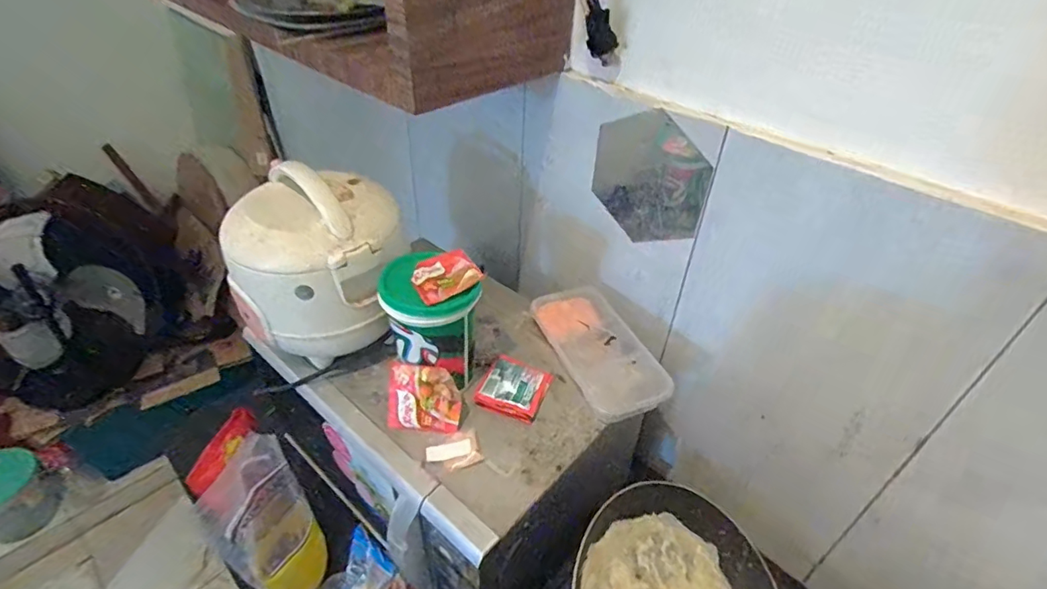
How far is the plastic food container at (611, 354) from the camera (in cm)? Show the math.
Endpoints: (561, 291), (643, 413)
Real size ≈ 19.4 cm
Apparent size = √((643 − 561)² + (413 − 291)²) = 147 px
Focal length ≈ 520 px
Distance from the camera = focal length × real size / apparent size = 520 × 19.4 / 147 = 68.6 cm
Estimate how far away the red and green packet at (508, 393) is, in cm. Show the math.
Endpoints: (482, 377), (542, 403)
Real size ≈ 8.0 cm
Apparent size = √((542 − 482)² + (403 − 377)²) = 65 px
Distance from the camera = focal length × real size / apparent size = 520 × 8.0 / 65 = 64.0 cm
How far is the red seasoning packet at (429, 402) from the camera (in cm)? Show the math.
Endpoints: (388, 397), (462, 397)
Real size ≈ 8.6 cm
Apparent size = 462 − 388 = 74 px
Distance from the camera = focal length × real size / apparent size = 520 × 8.6 / 74 = 60.4 cm
